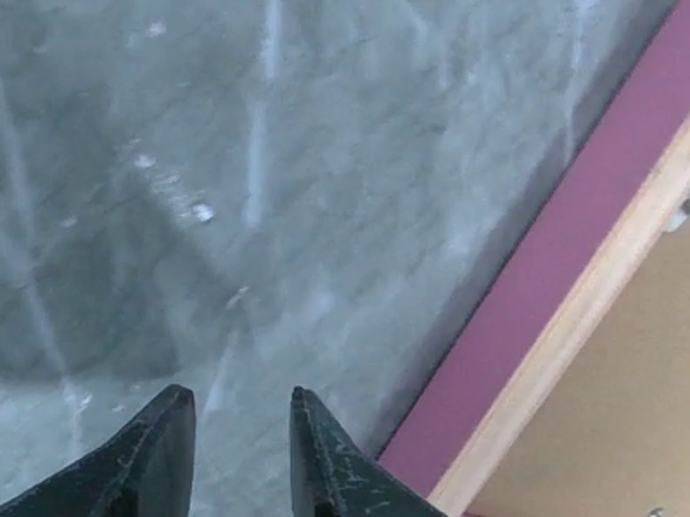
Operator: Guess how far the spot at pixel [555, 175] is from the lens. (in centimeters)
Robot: 18.3 centimeters
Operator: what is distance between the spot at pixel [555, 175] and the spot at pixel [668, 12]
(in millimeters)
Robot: 42 millimeters
